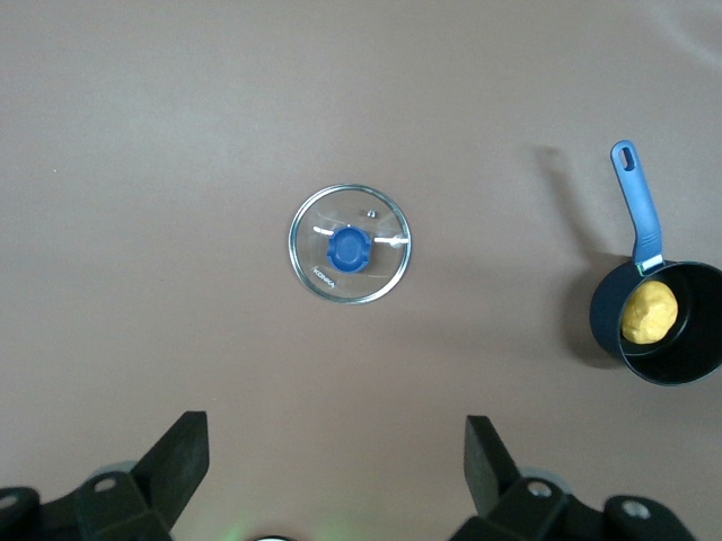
Which way along the image's horizontal axis does the handle need to go to meet the blue knob? Pick left or right.
A. left B. right
Answer: A
I need to know whether the blue knob is narrow enough for fingers that open to 10 cm. Is it?
A. No B. Yes
Answer: B
Moving the blue knob toward the handle: up or down, as seen in the picture?
A. up B. down
Answer: A
